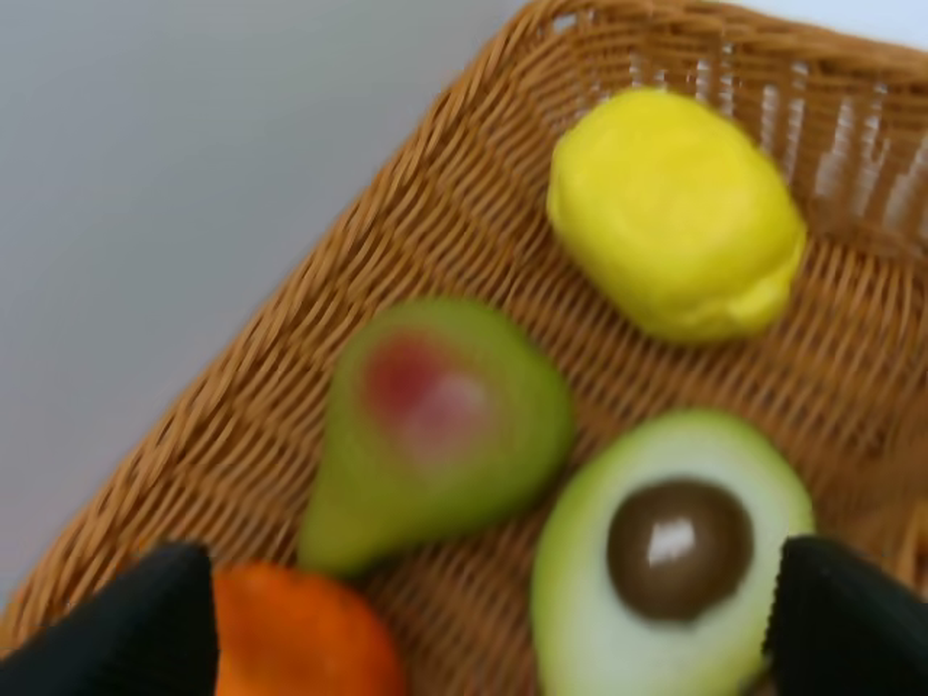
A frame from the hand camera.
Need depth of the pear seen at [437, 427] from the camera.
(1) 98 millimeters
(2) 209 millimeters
2
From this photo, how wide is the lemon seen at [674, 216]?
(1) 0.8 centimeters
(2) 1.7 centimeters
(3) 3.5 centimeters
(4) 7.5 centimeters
4
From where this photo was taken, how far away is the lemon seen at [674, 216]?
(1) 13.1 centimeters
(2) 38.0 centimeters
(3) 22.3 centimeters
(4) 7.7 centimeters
3
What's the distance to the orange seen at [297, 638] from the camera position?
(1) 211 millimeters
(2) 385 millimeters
1
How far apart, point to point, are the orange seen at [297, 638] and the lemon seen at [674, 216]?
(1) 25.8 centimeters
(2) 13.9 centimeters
2
